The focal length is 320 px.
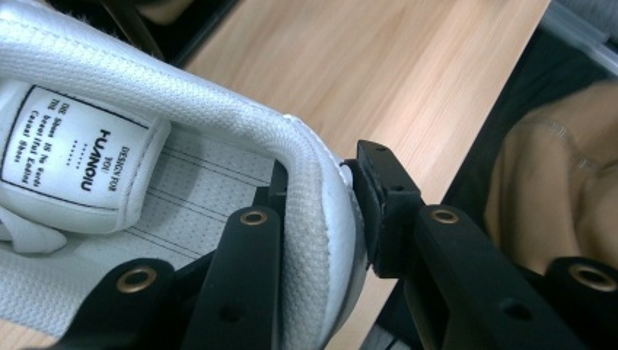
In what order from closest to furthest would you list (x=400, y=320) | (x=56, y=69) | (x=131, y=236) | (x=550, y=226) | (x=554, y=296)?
(x=554, y=296) < (x=56, y=69) < (x=131, y=236) < (x=550, y=226) < (x=400, y=320)

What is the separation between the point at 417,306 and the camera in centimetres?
7.7

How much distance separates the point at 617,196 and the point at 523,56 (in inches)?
8.42

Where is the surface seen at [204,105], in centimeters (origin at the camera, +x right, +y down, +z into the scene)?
(-3.2, -2.2, 9.8)

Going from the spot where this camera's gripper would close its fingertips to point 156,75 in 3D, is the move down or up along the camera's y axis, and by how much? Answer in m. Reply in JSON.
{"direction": "up", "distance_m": 0.032}

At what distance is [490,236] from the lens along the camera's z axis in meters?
0.352

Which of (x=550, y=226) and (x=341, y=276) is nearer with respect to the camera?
(x=341, y=276)

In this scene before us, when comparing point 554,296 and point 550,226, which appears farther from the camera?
point 550,226

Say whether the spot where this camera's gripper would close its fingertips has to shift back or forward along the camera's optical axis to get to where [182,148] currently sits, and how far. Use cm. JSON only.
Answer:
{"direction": "forward", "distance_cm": 3.4}

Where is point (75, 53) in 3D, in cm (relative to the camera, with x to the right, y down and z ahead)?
(-6.8, -3.5, 9.1)

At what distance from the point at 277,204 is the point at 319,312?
3.0cm

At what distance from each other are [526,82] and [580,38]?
1.020 m

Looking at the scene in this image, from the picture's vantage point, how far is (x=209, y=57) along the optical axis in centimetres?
27.8

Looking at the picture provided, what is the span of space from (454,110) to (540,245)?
0.146 metres

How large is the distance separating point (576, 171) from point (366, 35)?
24.8 cm

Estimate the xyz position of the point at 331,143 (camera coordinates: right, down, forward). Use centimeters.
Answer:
(1.9, -2.8, 27.6)

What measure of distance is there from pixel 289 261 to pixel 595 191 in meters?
0.340

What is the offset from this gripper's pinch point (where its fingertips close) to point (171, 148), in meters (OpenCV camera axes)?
(-0.073, -0.015, 0.034)

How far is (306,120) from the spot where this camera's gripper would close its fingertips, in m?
0.174

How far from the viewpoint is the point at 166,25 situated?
26.8 cm

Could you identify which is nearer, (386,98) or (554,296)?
(554,296)

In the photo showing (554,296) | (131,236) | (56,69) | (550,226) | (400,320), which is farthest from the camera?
(400,320)

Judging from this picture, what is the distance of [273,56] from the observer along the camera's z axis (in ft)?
0.934

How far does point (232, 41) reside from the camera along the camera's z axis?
283 millimetres

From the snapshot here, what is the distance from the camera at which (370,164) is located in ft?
0.323

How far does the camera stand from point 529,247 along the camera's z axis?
29.2cm

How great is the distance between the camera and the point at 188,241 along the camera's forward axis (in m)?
0.148
